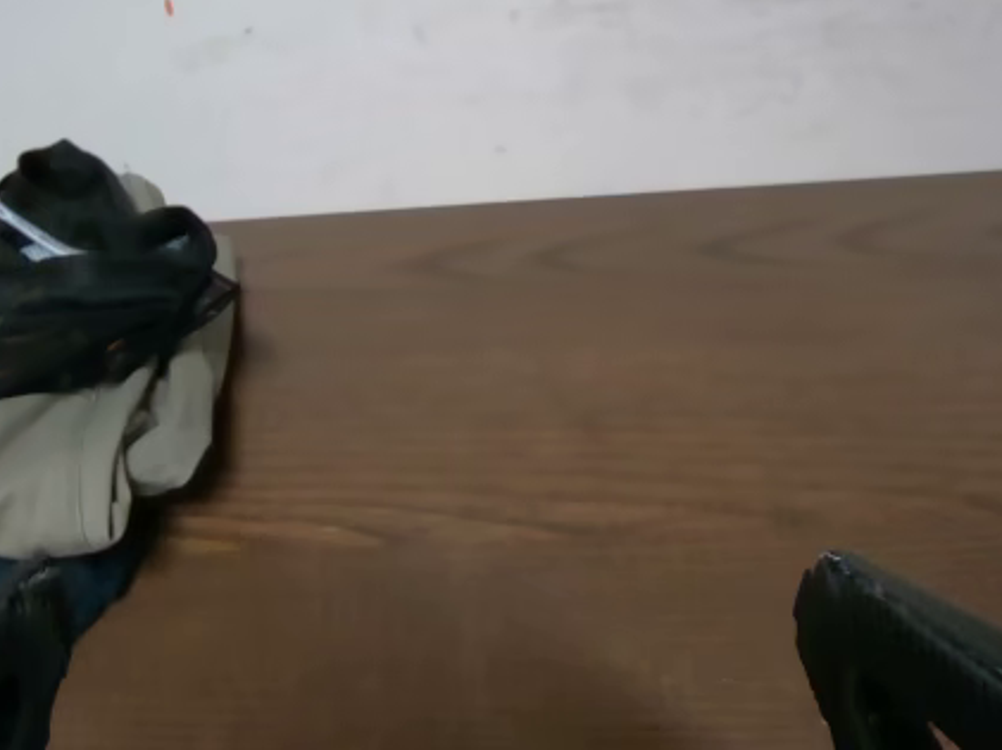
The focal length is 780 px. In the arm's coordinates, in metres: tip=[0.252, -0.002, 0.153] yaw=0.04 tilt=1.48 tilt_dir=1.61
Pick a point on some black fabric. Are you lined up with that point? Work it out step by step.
Black fabric: pixel (32, 298)
Going straight down, the gripper lands: below the picture
Gap right in the picture ≈ -0.179 m
Gap up in the picture ≈ 0.228 m
Picture right, in the arm's axes = (cos(yaw), sin(yaw)) = (cos(0.04), sin(0.04)) = (0.999, 0.040)
Picture up, in the arm's axes = (-sin(yaw), cos(yaw)) = (-0.040, 0.999)
Move = gap right × picture right + gap up × picture up = -0.179 × (0.999, 0.040) + 0.228 × (-0.040, 0.999) = (-0.188, 0.221) m
Goal = tip + move = (0.252, -0.002) + (-0.188, 0.221) = (0.064, 0.219) m
Distance to move = √((-0.188)² + 0.221²) = 0.290 m
Lined up (within 0.02 m)? 0.290 ≥ 0.02, so no
